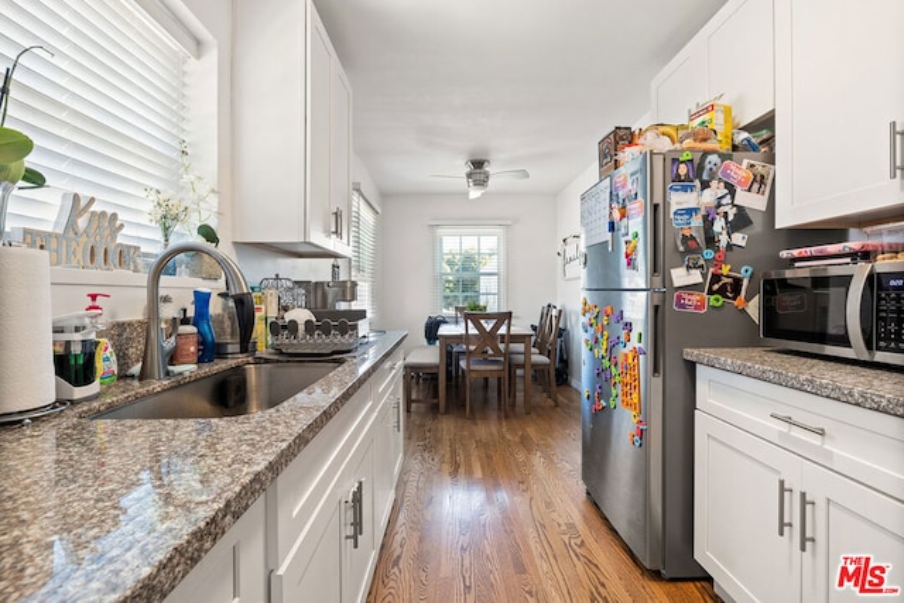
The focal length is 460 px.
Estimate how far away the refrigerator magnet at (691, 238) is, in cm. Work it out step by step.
Opposite edges: (675, 240), (704, 240)
Real span ≈ 10.9 cm
Apparent span = 704 − 675 = 29 px
Depth = focal length × real span / apparent span = 460 × 10.9 / 29 = 172.9 cm
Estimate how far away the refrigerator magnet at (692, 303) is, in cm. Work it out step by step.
Opposite edges: (672, 300), (707, 303)
Real span ≈ 13.0 cm
Apparent span = √((707 − 672)² + (303 − 300)²) = 35 px
Depth = focal length × real span / apparent span = 460 × 13.0 / 35 = 170.9 cm
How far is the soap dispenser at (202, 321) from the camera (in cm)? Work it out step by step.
Opposite edges: (200, 288), (206, 362)
Real span ≈ 24.4 cm
Apparent span = √((206 − 200)² + (362 − 288)²) = 74 px
Depth = focal length × real span / apparent span = 460 × 24.4 / 74 = 151.7 cm
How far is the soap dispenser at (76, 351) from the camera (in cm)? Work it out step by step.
Opposite edges: (73, 313), (80, 400)
Real span ≈ 18.3 cm
Apparent span = √((80 − 73)² + (400 − 313)²) = 87 px
Depth = focal length × real span / apparent span = 460 × 18.3 / 87 = 96.8 cm
